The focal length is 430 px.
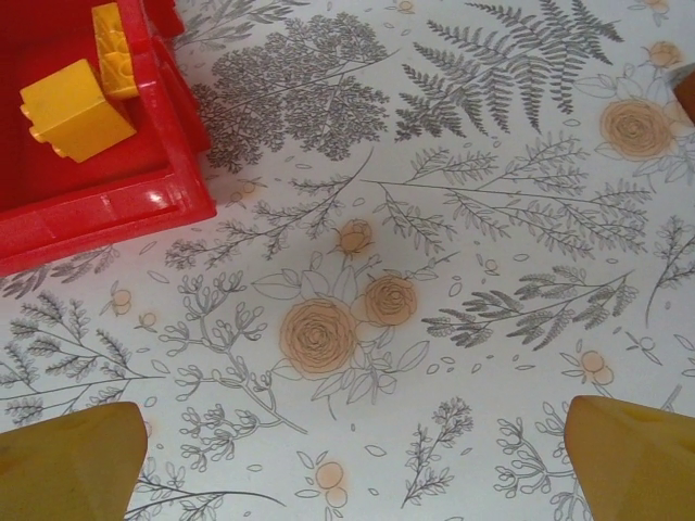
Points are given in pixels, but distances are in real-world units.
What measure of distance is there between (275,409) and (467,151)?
17.5 cm

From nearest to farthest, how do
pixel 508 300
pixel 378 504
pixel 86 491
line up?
1. pixel 86 491
2. pixel 378 504
3. pixel 508 300

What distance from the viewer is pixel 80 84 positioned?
0.729 ft

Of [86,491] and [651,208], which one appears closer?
[86,491]

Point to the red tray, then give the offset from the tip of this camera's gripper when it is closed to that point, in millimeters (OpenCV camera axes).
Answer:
(109, 206), offset (-114, -61, 104)

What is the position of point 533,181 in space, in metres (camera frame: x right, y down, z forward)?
(0.102, -0.044, 0.236)

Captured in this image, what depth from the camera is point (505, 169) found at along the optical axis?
23.9 centimetres

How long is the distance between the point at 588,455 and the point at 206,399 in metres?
0.174

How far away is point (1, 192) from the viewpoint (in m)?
0.222

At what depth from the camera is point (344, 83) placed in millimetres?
259

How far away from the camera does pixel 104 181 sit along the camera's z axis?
0.242 m

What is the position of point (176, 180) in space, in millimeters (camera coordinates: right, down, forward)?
(-80, -37, 194)

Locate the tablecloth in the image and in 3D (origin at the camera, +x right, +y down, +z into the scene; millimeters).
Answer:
[456, 272], at (56, 7, 223)

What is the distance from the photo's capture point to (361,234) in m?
0.231

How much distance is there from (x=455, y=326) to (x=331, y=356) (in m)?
0.064

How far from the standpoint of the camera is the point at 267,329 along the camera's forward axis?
218mm

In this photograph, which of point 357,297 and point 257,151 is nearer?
point 357,297

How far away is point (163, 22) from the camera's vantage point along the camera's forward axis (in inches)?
10.00

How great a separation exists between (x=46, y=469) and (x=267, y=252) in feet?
0.554
